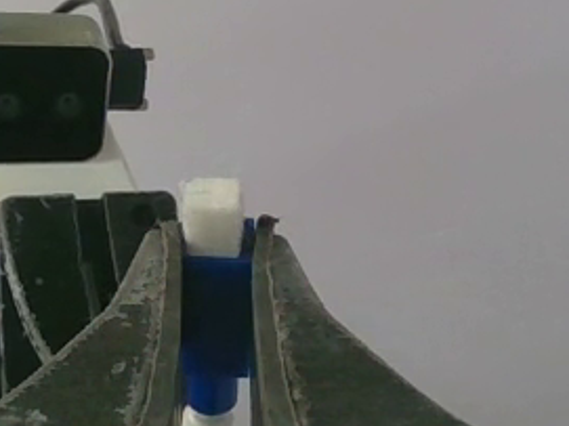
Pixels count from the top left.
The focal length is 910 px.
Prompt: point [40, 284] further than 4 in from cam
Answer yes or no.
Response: Yes

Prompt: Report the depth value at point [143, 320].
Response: Roughly 4.1 in

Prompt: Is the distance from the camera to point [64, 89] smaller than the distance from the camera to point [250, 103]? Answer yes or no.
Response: Yes

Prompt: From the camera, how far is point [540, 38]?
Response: Roughly 34.1 in

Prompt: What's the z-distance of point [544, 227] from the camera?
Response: Roughly 34.5 in

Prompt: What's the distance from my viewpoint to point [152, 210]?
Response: Roughly 9.8 in

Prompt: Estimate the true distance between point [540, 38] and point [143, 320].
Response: Roughly 32.5 in

